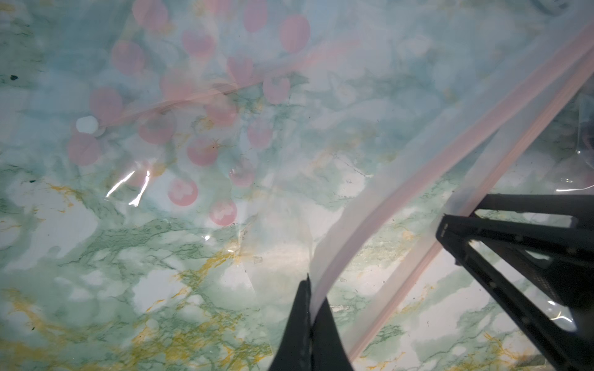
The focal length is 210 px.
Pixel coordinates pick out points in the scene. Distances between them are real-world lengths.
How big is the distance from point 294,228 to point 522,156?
0.273 meters

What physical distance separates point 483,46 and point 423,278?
0.247m

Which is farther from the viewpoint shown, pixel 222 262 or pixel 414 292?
pixel 414 292

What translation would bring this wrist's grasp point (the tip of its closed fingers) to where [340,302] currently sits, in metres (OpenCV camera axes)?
(0.037, 0.081, 0.133)

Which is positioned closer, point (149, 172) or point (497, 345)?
point (149, 172)

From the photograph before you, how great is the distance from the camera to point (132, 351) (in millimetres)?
205

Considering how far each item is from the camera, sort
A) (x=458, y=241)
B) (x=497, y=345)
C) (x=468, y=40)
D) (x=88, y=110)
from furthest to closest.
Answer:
(x=497, y=345)
(x=468, y=40)
(x=88, y=110)
(x=458, y=241)

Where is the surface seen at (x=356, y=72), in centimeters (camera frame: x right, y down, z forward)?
(4.9, -9.6, 20.9)

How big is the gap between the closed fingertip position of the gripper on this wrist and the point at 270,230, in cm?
12.3

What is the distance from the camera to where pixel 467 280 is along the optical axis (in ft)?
0.808

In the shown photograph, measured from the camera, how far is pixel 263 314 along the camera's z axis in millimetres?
219

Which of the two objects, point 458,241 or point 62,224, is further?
point 62,224

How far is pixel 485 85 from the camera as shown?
0.745ft

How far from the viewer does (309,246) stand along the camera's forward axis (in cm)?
21.9

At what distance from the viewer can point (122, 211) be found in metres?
0.193

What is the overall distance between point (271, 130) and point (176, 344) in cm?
22.5

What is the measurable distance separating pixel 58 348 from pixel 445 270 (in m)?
0.401

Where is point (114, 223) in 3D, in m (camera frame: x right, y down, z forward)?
(-0.179, 0.043, 0.193)

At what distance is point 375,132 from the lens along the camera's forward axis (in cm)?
21.6

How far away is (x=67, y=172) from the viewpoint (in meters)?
0.185

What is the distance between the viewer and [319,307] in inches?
3.00

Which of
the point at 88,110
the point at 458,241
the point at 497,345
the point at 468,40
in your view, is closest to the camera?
the point at 458,241

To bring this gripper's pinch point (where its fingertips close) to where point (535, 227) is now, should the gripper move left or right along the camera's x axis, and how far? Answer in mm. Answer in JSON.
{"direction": "right", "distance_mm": 103}

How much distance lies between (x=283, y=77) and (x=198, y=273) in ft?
0.656

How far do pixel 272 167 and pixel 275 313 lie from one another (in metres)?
0.146

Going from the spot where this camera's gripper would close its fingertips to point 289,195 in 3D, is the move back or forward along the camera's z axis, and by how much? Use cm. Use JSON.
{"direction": "forward", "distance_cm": 11.6}

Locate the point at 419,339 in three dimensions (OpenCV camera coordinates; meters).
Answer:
(0.133, 0.182, 0.244)
